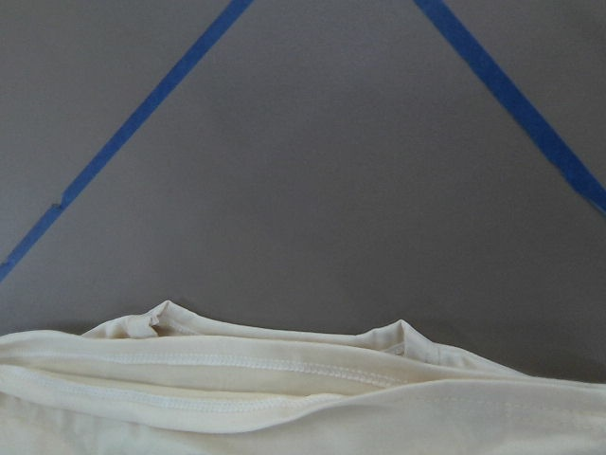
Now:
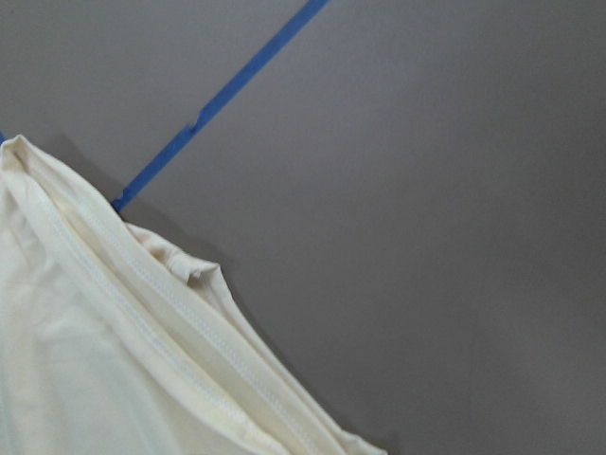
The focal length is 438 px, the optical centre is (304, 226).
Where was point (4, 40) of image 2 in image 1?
out of view
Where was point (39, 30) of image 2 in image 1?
out of view
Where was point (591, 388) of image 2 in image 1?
out of view
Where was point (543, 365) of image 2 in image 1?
out of view
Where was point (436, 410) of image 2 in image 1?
out of view
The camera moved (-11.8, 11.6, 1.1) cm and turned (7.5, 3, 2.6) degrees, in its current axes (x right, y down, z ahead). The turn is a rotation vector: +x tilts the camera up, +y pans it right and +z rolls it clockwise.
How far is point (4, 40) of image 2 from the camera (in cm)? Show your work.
Same point in image 1: out of view, so can't triangulate
Depth ≈ 34.5 cm
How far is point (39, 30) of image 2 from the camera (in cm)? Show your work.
Same point in image 1: out of view, so can't triangulate
Depth ≈ 33.3 cm
